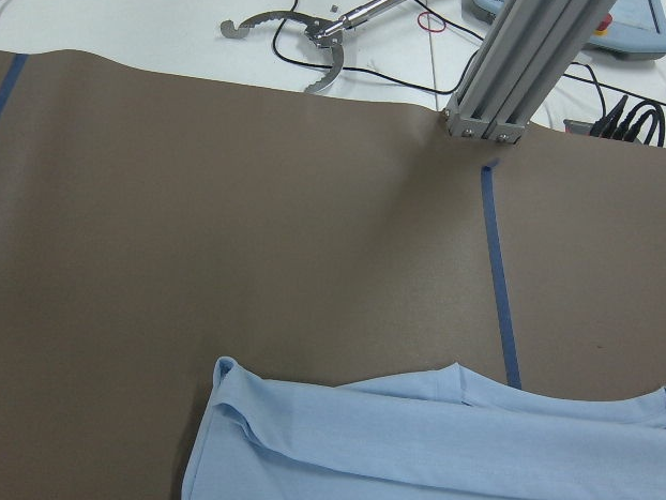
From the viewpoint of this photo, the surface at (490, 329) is 36.5 centimetres away.
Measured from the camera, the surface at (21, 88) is 39.7 centimetres away.
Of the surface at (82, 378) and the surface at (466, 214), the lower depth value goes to the surface at (82, 378).
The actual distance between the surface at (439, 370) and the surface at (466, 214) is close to 13.8 centimetres.
